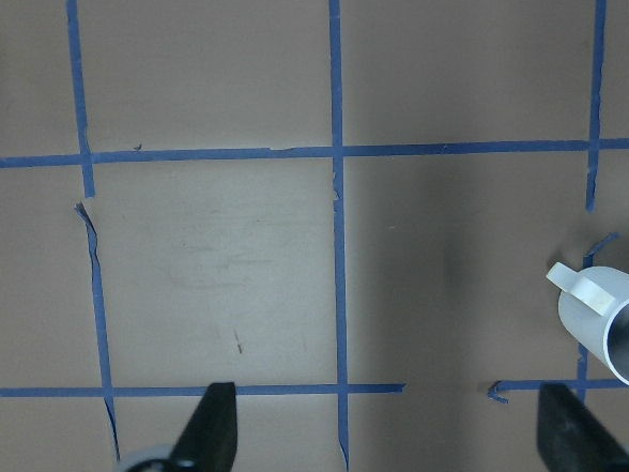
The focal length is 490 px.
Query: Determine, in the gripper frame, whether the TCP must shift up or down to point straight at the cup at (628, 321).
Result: down
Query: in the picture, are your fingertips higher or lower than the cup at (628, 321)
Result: lower
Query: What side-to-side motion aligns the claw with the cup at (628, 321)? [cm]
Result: right: 26.2 centimeters
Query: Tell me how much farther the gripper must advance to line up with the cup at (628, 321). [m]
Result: approximately 0.311 meters
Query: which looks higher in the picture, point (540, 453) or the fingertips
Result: the fingertips
